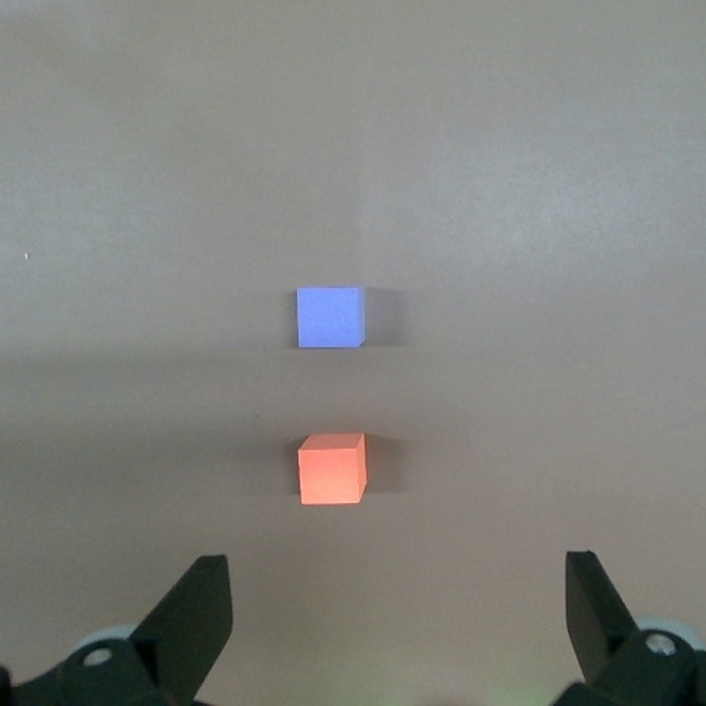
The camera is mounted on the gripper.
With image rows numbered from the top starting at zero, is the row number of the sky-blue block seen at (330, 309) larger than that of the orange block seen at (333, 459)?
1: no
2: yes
1: no
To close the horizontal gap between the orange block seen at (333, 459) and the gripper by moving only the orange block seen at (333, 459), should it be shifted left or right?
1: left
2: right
2: right
